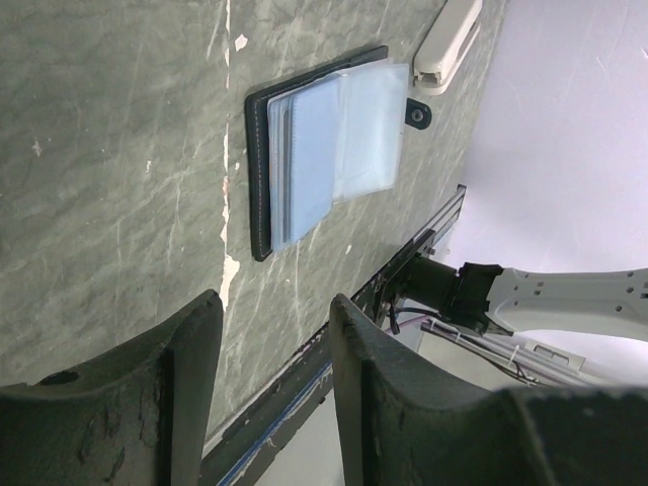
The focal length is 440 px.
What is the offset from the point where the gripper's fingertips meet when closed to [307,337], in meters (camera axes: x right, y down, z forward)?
(0.001, 0.069, 0.257)

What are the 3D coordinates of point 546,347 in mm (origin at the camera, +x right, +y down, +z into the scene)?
(421, 200, 859)

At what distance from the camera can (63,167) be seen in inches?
5.75

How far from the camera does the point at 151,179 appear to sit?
18.3cm

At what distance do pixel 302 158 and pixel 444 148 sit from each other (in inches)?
15.74

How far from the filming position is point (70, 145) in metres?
0.146

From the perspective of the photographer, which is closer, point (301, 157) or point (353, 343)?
point (353, 343)

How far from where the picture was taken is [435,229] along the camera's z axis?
73.7cm

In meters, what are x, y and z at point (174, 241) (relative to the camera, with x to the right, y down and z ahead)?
(-0.073, -0.001, 0.208)

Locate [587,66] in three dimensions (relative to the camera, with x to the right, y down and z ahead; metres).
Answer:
(0.389, -0.261, 0.672)

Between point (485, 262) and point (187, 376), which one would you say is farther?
point (485, 262)

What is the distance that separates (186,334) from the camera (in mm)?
99

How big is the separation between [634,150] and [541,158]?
4.86 inches

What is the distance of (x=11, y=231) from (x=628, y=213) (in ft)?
2.702

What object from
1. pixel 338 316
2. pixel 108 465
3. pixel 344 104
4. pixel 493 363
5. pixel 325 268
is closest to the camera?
pixel 108 465

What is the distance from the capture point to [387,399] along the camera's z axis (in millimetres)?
64

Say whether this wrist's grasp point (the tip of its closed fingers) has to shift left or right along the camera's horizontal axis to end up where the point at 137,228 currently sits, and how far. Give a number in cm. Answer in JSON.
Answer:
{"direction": "left", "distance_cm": 6.4}

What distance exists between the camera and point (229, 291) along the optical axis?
26.5 cm

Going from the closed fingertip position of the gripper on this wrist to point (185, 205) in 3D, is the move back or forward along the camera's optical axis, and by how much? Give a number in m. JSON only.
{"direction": "forward", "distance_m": 0.058}

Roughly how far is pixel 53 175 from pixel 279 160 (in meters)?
0.124

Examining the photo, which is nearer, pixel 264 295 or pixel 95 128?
pixel 95 128

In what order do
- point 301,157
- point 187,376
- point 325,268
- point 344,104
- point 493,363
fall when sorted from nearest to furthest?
point 187,376 → point 301,157 → point 344,104 → point 325,268 → point 493,363

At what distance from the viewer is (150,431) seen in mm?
67

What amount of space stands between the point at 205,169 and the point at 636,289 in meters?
0.380

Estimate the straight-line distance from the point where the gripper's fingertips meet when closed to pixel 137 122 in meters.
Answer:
0.089

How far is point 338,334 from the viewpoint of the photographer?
112mm
